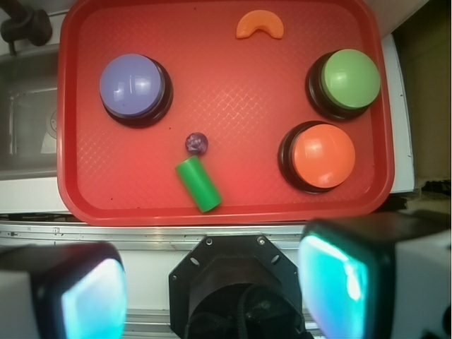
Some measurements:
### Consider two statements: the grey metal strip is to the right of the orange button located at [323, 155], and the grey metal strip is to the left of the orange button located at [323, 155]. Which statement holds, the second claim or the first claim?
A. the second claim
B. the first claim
A

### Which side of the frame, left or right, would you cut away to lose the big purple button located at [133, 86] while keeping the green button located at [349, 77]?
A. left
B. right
A

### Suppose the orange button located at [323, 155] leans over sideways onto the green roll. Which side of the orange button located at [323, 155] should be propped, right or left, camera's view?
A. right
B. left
B

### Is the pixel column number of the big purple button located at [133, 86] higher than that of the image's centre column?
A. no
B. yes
A

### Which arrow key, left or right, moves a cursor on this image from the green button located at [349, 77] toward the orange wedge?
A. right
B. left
B

